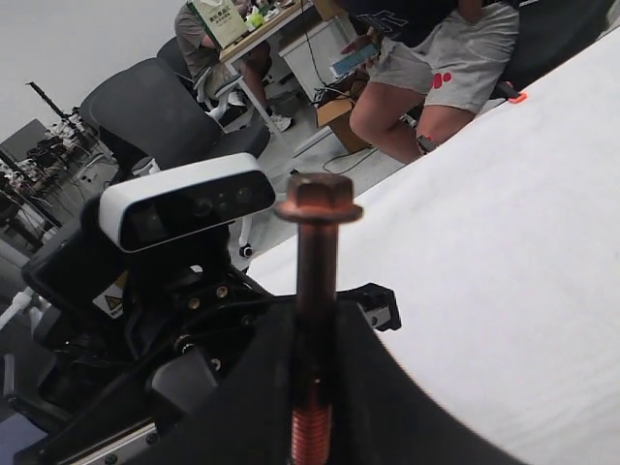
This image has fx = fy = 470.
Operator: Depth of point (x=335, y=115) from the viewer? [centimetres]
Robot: 236.4 centimetres
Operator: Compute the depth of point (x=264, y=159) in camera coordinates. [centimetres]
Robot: 328.3 centimetres
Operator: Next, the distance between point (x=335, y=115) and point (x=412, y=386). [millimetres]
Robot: 2339 millimetres
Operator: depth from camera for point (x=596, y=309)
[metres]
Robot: 0.340 metres
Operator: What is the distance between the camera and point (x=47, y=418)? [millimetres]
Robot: 353 millimetres
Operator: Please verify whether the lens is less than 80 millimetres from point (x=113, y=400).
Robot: nope
